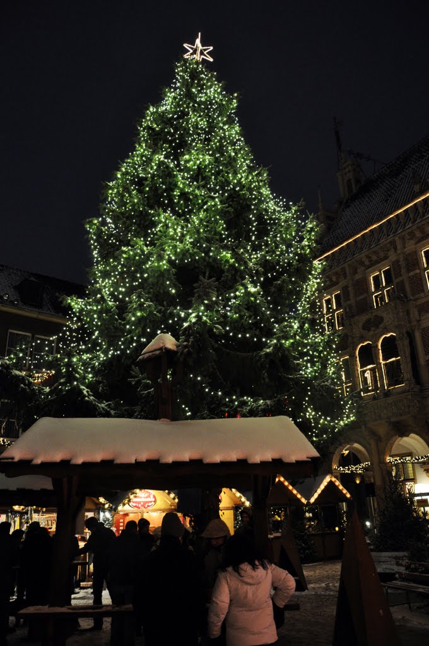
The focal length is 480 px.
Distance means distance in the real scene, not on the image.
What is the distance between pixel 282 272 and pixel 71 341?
23.5ft

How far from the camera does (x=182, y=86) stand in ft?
53.9

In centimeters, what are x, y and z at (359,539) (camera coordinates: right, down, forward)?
(169, 253, 565)

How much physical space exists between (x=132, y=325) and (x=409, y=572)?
813cm

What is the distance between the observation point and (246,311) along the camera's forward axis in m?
12.5

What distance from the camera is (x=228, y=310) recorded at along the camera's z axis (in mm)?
13094

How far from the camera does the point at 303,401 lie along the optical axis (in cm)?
1287

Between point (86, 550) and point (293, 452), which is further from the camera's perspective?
point (86, 550)

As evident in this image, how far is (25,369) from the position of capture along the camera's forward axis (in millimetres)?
24250

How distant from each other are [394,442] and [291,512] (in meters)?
6.99

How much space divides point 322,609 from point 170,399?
5821 mm

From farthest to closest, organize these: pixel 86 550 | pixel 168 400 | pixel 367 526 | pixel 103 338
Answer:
pixel 367 526 → pixel 103 338 → pixel 86 550 → pixel 168 400

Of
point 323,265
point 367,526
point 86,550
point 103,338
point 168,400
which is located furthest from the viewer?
point 367,526

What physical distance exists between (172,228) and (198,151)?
3.07 metres

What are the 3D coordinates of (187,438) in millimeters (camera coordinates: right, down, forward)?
(-324, 1366, 5711)

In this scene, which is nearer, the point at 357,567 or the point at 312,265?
the point at 357,567

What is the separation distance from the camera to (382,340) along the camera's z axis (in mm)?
23891

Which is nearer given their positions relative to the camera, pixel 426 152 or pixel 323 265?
pixel 323 265

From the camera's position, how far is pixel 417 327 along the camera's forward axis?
2231 cm

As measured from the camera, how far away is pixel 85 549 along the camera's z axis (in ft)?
28.2

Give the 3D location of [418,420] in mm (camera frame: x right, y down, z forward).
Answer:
(9011, 4304, 21375)

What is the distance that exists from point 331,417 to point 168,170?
907 cm

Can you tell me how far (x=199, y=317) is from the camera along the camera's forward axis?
37.9ft
